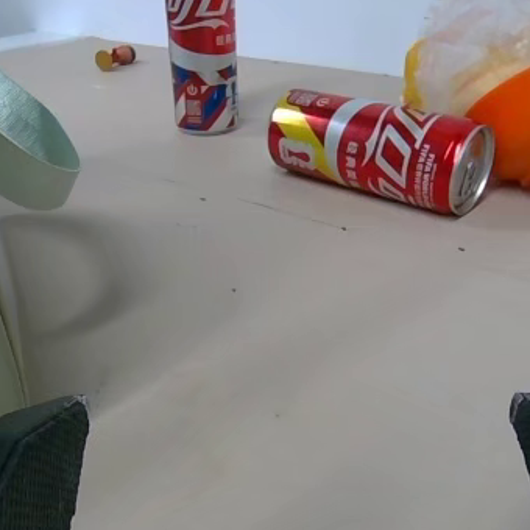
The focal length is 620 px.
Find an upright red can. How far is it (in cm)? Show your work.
Location: (198, 42)
Opposite edges: (171, 57), (236, 55)
Apparent span = sqrt((236 - 171)^2 + (57 - 55)^2) = 65 px
Actual span: about 5.2 cm
Distance = focal length * actual span / apparent span = 620 * 5.2 / 65 = 49.6 cm
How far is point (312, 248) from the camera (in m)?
0.33
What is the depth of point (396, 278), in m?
0.30
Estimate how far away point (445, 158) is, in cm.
34.5
